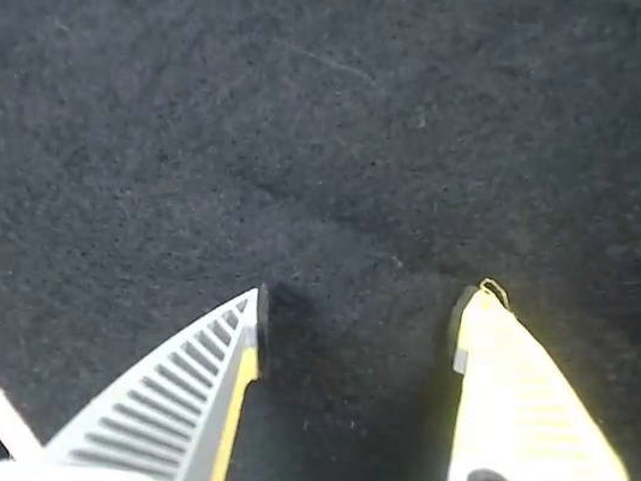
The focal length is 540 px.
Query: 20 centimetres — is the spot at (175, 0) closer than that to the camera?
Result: Yes.
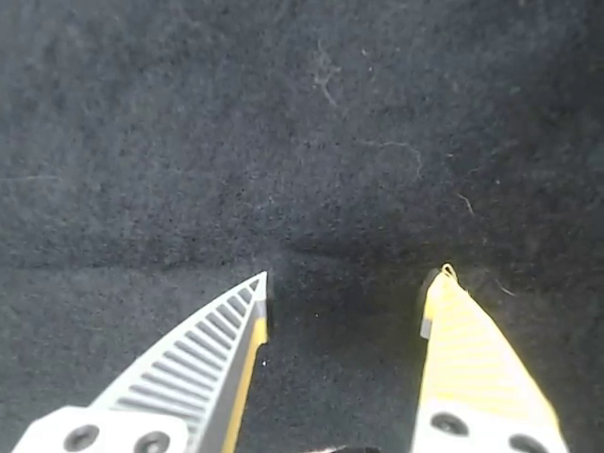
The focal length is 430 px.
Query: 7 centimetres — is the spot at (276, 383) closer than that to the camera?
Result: No.
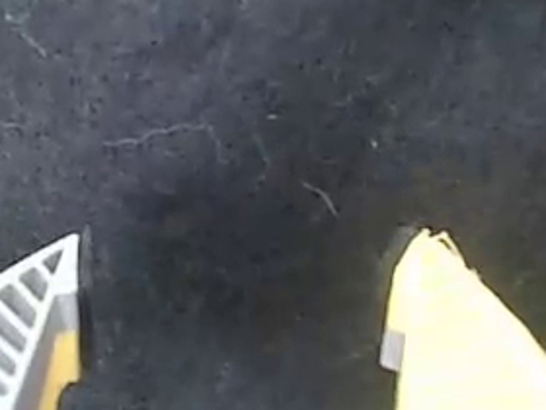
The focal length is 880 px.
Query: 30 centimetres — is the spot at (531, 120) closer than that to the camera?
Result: Yes.
